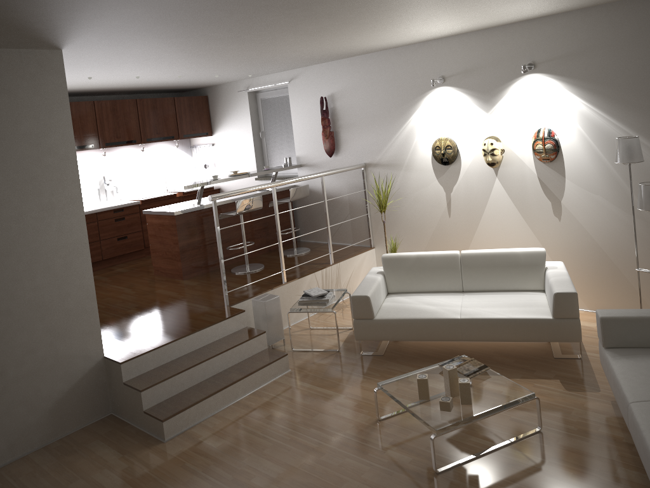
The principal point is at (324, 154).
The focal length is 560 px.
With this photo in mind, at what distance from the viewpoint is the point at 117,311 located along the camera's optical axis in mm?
5393

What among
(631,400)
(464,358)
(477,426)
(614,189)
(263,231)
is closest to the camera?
(631,400)

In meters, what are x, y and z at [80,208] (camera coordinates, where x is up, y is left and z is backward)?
(-0.40, 1.84, -4.20)

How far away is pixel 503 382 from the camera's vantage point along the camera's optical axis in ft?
11.8

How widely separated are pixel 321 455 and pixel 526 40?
13.2ft

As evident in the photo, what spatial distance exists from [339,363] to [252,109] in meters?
4.38

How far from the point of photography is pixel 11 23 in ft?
10.3

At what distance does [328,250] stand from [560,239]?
9.16ft

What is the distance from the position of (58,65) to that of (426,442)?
3643 millimetres

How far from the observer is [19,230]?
3.88 meters

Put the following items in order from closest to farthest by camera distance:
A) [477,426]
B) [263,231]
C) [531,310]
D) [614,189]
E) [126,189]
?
[477,426], [531,310], [614,189], [263,231], [126,189]

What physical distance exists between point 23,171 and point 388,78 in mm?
3951

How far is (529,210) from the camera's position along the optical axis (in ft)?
18.1

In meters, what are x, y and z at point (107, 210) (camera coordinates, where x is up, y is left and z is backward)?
(-0.73, 2.89, -7.40)

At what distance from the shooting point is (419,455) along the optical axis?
131 inches

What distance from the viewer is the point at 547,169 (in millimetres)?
5355

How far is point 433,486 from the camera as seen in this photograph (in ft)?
10.0

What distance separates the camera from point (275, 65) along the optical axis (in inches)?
266

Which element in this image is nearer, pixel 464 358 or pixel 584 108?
pixel 464 358

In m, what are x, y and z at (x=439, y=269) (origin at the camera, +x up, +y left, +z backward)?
(-1.04, -1.05, -5.07)

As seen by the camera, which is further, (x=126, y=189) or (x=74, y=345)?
(x=126, y=189)

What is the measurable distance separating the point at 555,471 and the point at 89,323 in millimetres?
3293

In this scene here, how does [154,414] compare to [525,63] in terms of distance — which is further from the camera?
[525,63]
